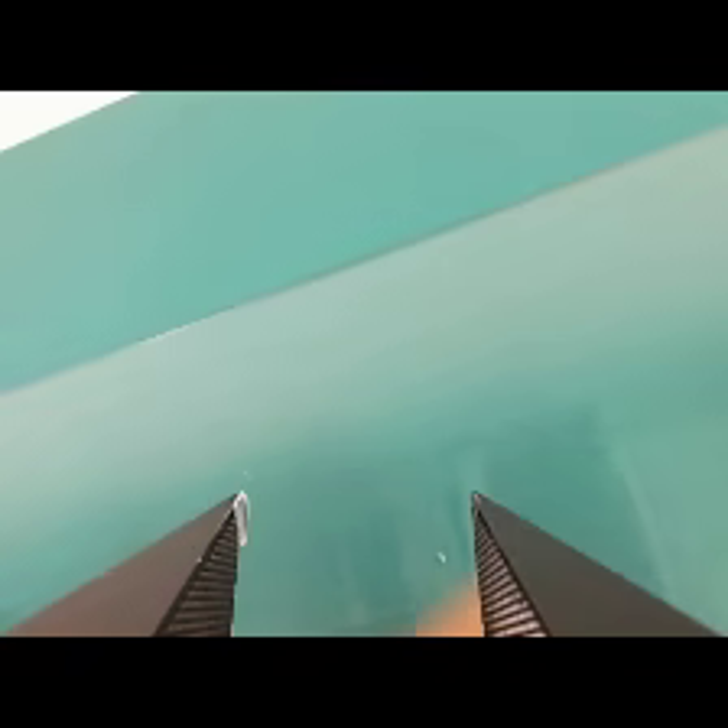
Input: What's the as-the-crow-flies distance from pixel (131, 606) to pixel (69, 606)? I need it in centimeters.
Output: I get 1.0 centimeters.
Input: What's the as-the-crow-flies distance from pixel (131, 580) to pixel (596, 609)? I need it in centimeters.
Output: I get 7.4 centimeters.
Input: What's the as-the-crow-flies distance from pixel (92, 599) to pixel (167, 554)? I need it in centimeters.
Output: I get 1.9 centimeters.
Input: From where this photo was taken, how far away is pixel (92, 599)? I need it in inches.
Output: Estimated at 4.5 inches.
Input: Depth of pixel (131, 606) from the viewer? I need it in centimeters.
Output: It's about 11.0 centimeters away.
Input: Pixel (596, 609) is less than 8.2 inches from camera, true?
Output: Yep.
